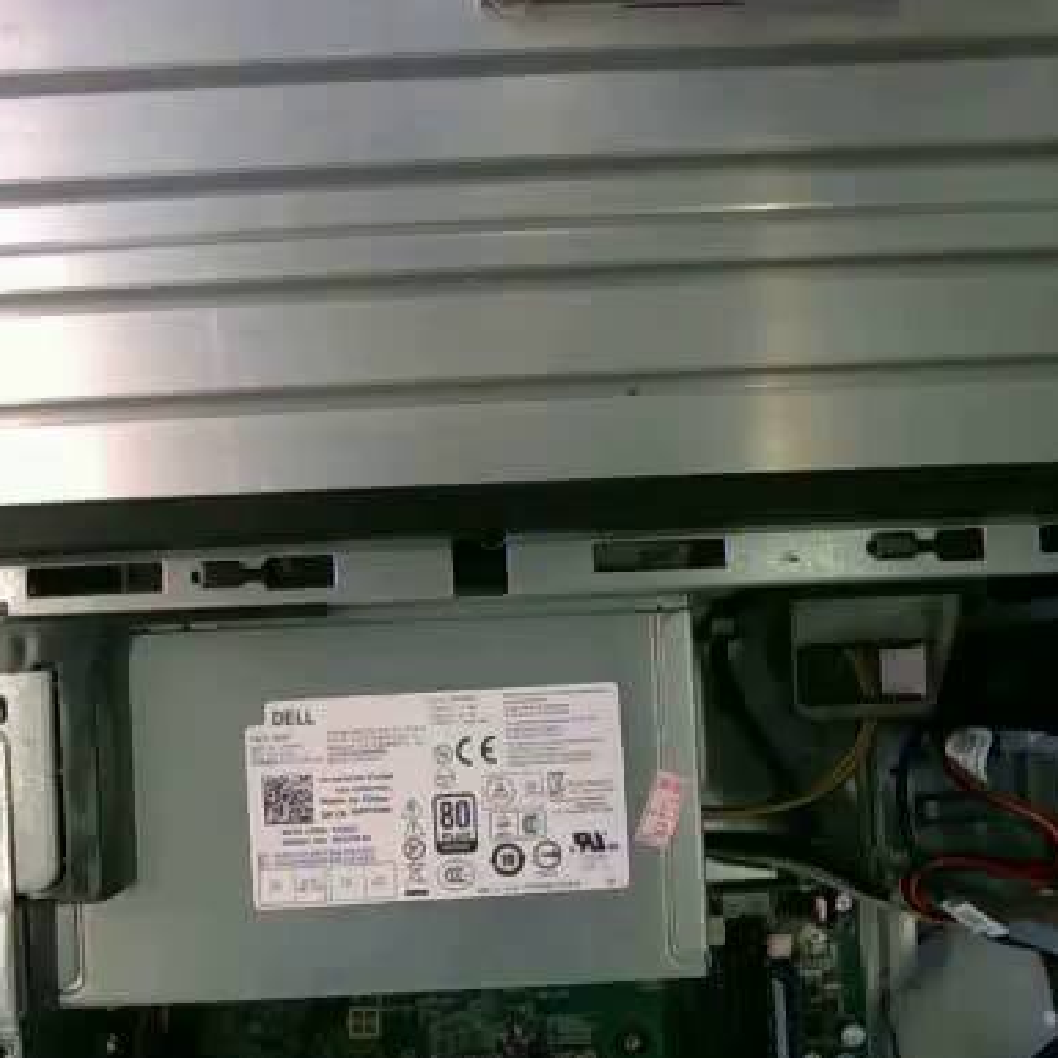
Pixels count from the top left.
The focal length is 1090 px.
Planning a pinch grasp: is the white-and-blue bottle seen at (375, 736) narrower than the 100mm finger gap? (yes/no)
I don't see the white-and-blue bottle anywhere in the frame.
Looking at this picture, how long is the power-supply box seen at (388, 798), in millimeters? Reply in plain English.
I'd guess 115mm.
